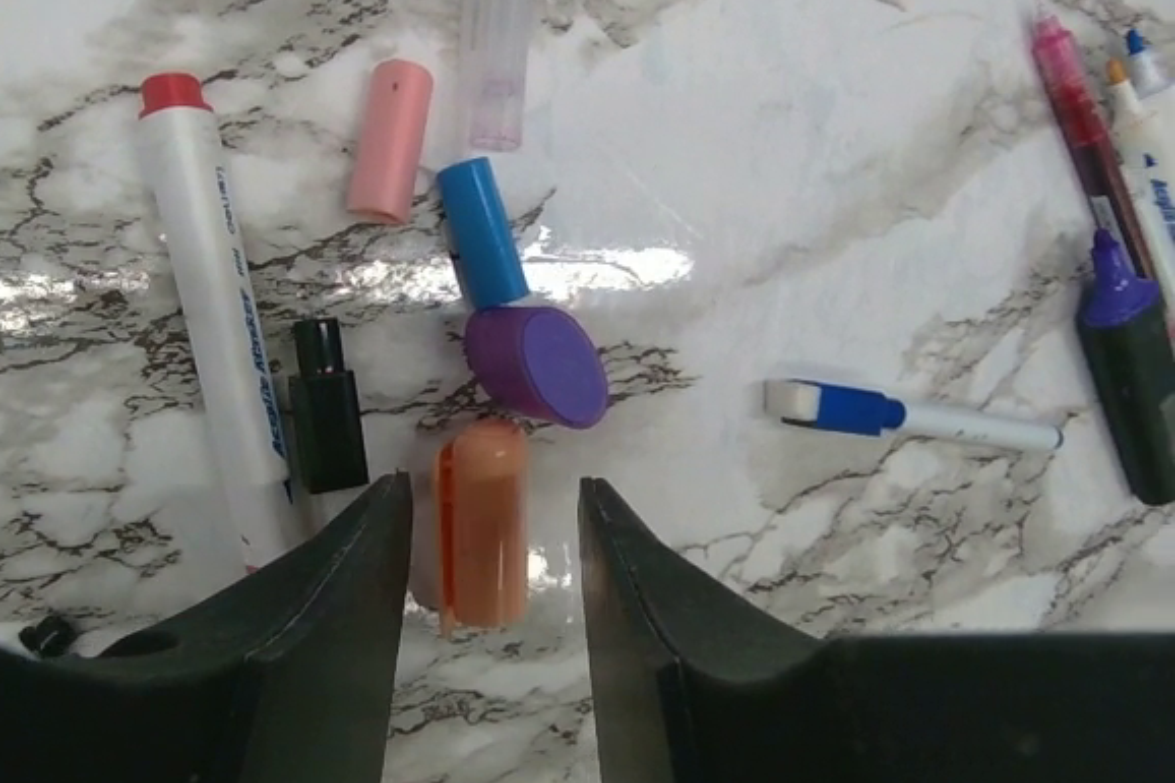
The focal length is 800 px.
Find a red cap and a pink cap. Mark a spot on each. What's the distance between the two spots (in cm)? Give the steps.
Red cap: at (173, 90), depth ≈ 14.0 cm
Pink cap: at (383, 188), depth ≈ 15.6 cm
Gap in the image plane ≈ 3.7 cm
Depth gap = 15.6 - 14.0 = 1.6 cm
Straight-line distance = sqrt(gap in the image plane^2 + depth gap^2) = sqrt(3.7^2 + 1.6^2) = 4.0 cm
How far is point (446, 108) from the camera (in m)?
0.169
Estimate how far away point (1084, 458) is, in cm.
26.2
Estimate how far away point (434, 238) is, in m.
0.170
